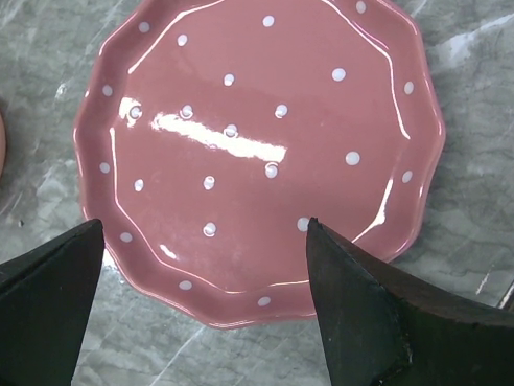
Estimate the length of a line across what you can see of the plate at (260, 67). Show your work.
True size ≈ 19.2 cm
Opposite edges: (78, 160), (441, 113)
Apparent size = √((441 − 78)² + (160 − 113)²) = 366 px
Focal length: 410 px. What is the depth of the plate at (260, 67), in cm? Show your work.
Depth = focal length × true size / apparent size = 410 × 19.2 / 366 = 21.5 cm
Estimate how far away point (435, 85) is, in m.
0.203
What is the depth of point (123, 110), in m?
0.252
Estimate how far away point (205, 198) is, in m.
0.228
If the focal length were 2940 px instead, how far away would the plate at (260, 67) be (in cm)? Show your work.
Depth = focal length × true size / apparent size = 2940 × 19.2 / 366 = 154.2 cm
